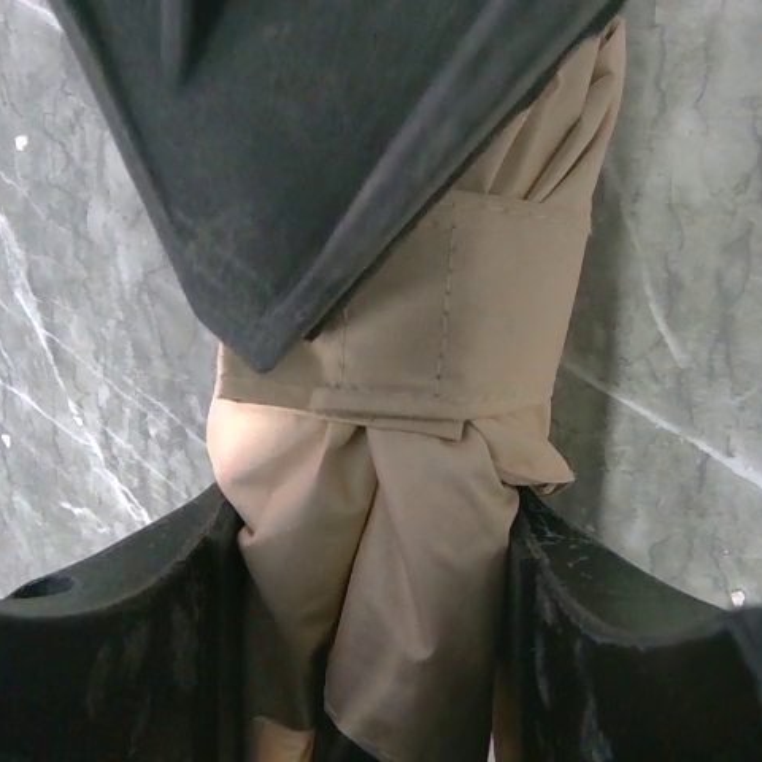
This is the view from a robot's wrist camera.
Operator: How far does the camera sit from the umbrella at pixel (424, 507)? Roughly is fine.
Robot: about 0.09 m
